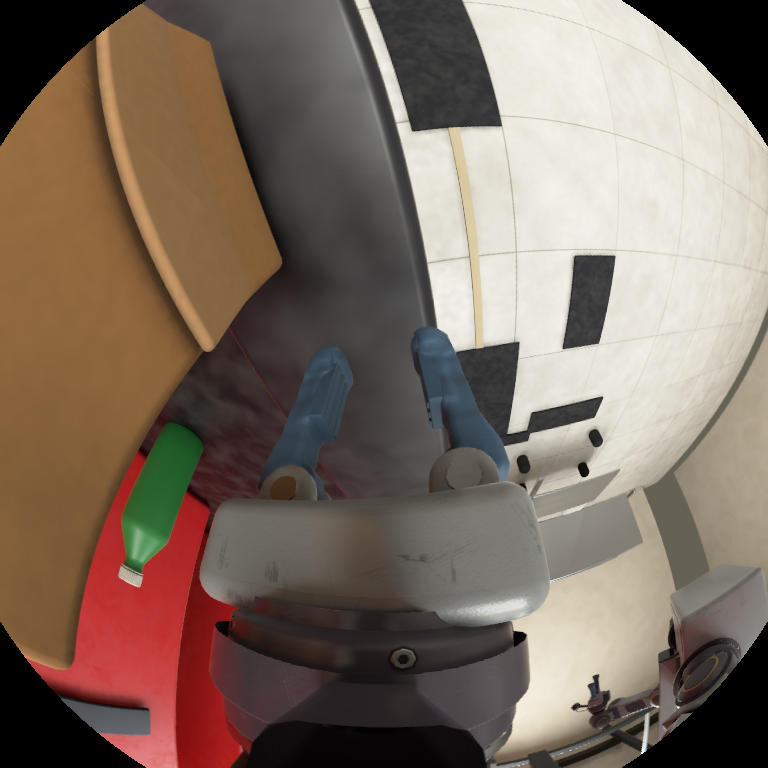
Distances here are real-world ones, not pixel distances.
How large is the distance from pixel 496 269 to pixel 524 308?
0.26 meters

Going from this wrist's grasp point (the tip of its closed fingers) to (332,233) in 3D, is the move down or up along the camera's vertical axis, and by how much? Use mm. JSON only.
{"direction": "up", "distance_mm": 66}

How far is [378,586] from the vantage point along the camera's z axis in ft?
0.12

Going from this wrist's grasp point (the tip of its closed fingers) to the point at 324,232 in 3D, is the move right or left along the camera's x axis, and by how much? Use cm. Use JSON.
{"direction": "left", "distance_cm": 2.9}

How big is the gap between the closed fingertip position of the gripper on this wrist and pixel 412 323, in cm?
5.0

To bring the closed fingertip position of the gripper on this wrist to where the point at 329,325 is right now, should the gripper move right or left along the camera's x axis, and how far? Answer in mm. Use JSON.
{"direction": "left", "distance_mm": 32}

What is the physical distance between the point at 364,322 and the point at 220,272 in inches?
4.13

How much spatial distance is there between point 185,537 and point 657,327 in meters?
2.48

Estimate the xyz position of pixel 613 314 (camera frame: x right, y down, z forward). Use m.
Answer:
(1.309, -0.396, 1.127)

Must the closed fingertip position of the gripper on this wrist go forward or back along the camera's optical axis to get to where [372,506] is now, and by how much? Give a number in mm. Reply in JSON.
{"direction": "back", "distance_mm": 75}

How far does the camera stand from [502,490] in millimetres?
44

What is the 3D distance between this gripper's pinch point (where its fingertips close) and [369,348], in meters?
0.05

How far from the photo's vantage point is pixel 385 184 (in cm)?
10.7

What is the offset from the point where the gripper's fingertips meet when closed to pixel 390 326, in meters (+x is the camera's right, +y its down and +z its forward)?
(0.005, -0.023, 0.040)

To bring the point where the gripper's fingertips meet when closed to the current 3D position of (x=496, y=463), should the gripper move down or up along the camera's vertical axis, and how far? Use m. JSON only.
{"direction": "down", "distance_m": 0.033}

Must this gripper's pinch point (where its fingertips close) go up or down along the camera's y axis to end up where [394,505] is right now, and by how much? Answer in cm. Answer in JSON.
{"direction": "down", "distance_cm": 3.4}

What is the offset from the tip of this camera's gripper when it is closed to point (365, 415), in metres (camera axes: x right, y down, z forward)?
(-0.013, 0.037, 0.095)

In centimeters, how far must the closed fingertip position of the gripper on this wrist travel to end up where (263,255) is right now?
6.7

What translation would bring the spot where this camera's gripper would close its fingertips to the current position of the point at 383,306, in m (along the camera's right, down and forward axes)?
(0.001, -0.033, 0.031)

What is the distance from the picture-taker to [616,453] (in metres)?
2.16
